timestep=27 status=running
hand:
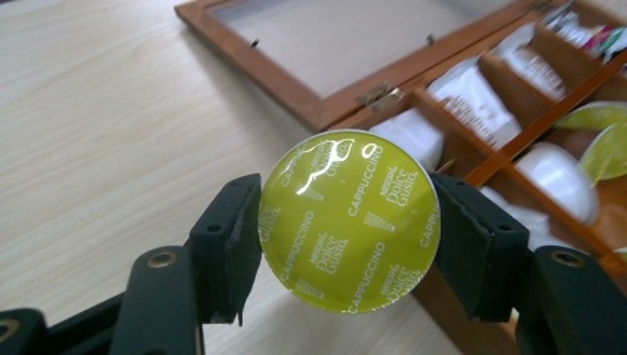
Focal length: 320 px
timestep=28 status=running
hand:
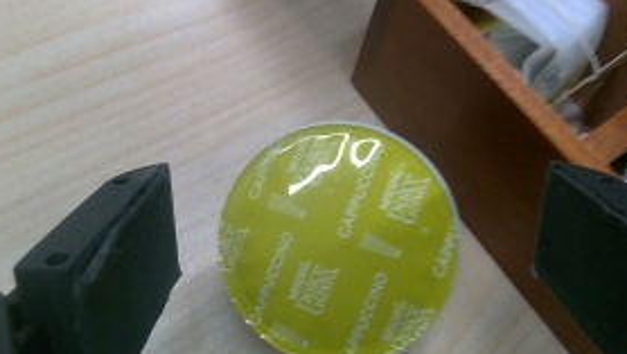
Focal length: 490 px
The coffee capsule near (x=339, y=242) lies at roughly 4.1 in from the camera.
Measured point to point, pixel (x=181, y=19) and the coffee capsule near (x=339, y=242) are 4.3 in apart.
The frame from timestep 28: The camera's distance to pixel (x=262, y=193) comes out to 3.8 in.
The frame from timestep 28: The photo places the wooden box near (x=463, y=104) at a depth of 5.0 in.
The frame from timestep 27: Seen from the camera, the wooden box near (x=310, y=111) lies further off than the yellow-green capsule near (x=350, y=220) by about 3.6 in.
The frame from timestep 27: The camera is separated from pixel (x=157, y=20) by 10.9 in.
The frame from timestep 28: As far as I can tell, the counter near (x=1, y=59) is 6.0 in from the camera.
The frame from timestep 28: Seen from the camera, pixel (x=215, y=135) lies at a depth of 6.0 in.
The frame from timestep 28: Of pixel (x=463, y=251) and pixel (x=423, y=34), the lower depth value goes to pixel (x=423, y=34).
